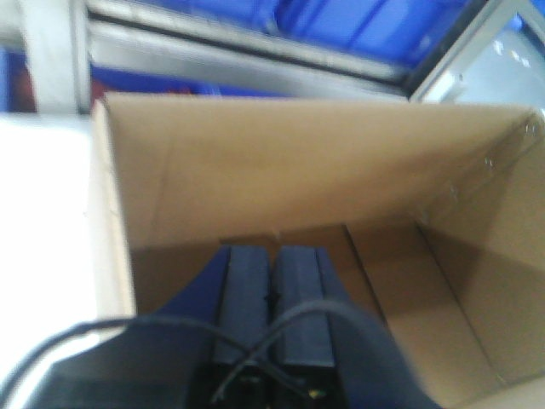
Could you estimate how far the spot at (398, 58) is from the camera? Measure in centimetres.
75.4 cm.
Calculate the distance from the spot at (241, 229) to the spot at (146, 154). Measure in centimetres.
19.1 cm.
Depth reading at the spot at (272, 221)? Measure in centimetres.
46.0 cm.
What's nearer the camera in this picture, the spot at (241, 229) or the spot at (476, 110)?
The spot at (476, 110).
